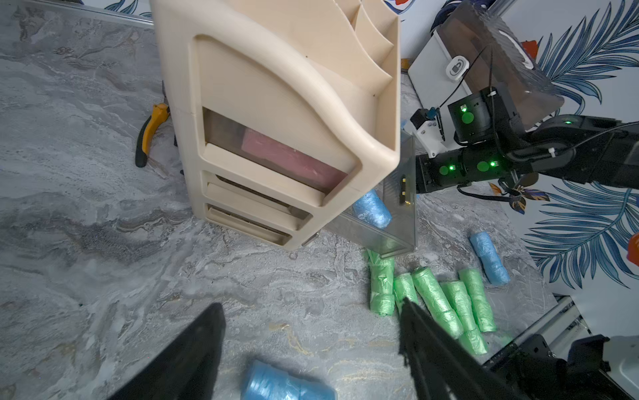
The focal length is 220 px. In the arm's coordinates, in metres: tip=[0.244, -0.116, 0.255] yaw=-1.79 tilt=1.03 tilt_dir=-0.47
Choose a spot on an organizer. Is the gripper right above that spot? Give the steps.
Organizer: pixel (280, 74)
Going straight down, the gripper lands at: (244, 321)
Gap right in the picture: about -0.029 m (as if seen from straight overhead; perspective puts the point's pixel right of the landing spot)
Gap up in the picture: about 0.099 m
Picture right, in the arm's axes = (cos(yaw), sin(yaw)) = (cos(-1.79), sin(-1.79)) = (-0.217, -0.976)
Picture up, in the arm's axes = (-sin(yaw), cos(yaw)) = (0.976, -0.217)
Move = gap right * picture right + gap up * picture up = -0.029 * (-0.217, -0.976) + 0.099 * (0.976, -0.217) = (0.103, 0.007) m
Goal = tip + move = (0.244, -0.116) + (0.103, 0.007) = (0.347, -0.109) m
Distance to move = sqrt(0.103^2 + 0.007^2) = 0.103 m
Lined up (within 0.02 m)? 0.103 >= 0.02, so no
